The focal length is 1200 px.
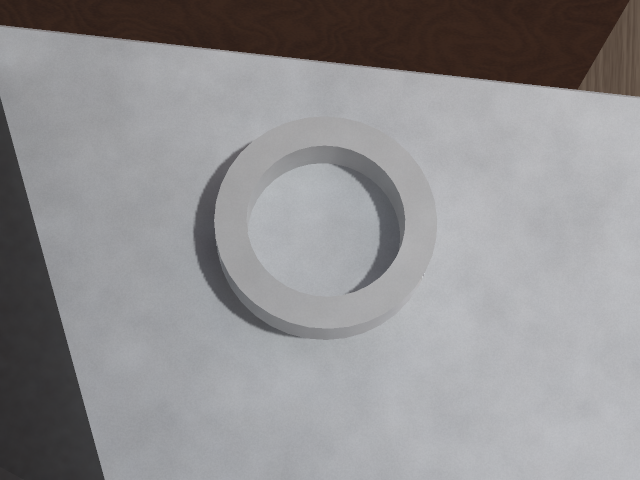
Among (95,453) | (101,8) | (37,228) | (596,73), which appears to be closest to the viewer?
(95,453)

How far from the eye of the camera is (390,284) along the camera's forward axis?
0.565m

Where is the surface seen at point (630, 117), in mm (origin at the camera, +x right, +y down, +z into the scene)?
(161, -63, 622)

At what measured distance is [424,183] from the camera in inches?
22.86

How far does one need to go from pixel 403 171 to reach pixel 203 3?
49.1cm

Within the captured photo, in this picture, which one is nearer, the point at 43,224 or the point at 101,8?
the point at 43,224

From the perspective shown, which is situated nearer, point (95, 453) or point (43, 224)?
point (95, 453)

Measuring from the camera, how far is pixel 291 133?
1.922 feet

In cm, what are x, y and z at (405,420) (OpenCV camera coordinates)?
(4.1, 8.6, 57.0)

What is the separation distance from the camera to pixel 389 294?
0.563 metres

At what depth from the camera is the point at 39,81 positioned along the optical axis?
615 millimetres

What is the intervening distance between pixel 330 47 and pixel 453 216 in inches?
19.82

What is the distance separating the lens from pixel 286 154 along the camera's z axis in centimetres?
58.2

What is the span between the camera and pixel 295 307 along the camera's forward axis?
0.560m

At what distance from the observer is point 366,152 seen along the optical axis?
58.4cm

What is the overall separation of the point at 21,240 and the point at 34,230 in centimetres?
6.9

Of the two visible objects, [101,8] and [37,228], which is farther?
[101,8]

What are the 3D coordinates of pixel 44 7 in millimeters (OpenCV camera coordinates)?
(-243, -205, 1059)

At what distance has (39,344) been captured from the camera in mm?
467

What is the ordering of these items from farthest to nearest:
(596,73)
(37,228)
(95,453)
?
(596,73)
(37,228)
(95,453)

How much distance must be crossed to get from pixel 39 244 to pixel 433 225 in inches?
7.53

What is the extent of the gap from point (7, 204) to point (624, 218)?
303mm

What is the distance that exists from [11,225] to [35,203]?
4.11 inches
